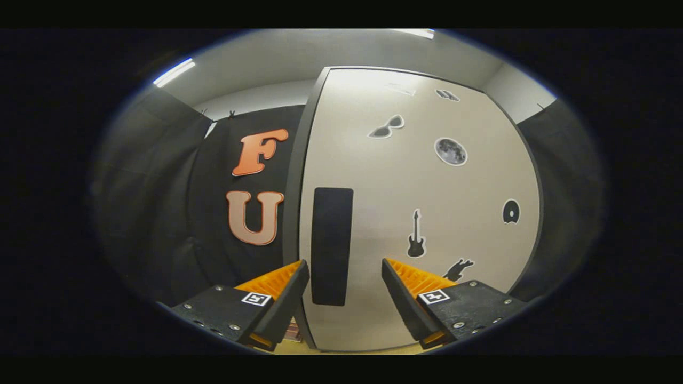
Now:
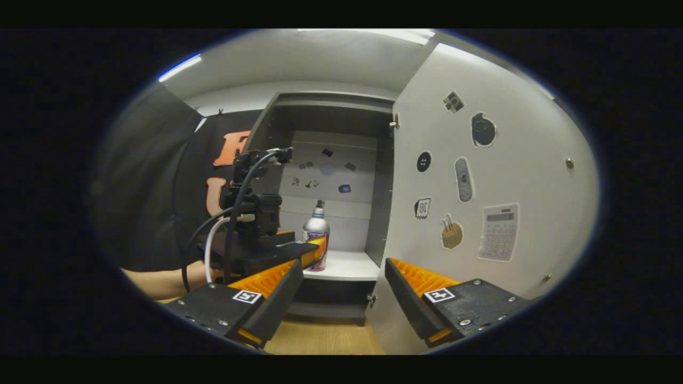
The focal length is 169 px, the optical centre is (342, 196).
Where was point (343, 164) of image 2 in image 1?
hidden
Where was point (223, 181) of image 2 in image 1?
[247, 195]
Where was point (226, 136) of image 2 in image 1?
[244, 140]
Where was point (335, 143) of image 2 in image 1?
hidden
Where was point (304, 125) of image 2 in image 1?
hidden
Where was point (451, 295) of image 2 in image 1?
on the gripper
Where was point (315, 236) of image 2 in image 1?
hidden
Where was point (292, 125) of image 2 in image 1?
hidden
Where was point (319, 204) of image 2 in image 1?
hidden
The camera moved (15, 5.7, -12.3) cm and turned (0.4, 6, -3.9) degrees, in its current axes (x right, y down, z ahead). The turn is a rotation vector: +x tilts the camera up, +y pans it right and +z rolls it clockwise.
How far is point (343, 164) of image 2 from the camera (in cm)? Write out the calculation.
In image 1: hidden, so can't triangulate
Depth by eye ≈ 74.8 cm
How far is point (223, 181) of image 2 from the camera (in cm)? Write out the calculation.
In image 1: (247, 195)
Lens distortion: too large to triangulate
Depth by eye ≈ 71.5 cm
